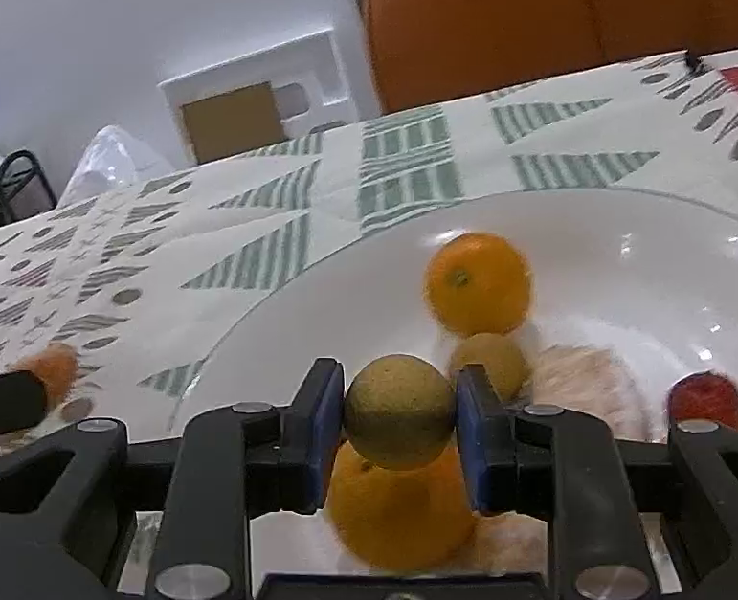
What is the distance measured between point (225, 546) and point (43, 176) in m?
2.004

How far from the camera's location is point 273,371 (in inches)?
9.84

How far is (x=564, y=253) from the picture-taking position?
0.255 meters

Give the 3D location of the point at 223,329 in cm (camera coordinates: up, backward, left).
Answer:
(-1.4, -32.5, 6.7)

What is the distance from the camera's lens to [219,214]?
0.427 metres

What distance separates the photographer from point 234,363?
0.247 m

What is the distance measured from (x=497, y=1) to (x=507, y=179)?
14.32 inches

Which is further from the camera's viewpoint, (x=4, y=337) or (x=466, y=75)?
(x=466, y=75)

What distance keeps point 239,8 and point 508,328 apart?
153.5cm

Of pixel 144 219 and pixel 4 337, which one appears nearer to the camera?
pixel 4 337

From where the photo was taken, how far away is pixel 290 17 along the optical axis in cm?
157.6

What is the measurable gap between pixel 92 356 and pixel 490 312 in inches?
7.97

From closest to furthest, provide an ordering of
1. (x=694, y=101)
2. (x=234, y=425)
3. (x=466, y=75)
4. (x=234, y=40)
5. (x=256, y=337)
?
(x=234, y=425) → (x=256, y=337) → (x=694, y=101) → (x=466, y=75) → (x=234, y=40)

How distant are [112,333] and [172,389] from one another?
0.073 meters

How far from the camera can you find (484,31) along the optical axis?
2.085ft

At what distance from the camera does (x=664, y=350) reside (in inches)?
8.62

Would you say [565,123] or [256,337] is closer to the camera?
[256,337]

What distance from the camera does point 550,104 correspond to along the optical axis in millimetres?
417

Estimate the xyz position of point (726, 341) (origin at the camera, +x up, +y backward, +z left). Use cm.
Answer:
(-1.5, -20.1, -11.0)

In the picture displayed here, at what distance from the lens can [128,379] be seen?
0.311 metres

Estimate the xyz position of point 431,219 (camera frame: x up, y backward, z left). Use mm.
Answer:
(32, -280, -24)

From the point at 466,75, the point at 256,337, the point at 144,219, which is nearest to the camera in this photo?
the point at 256,337

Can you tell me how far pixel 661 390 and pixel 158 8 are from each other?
166.7 centimetres
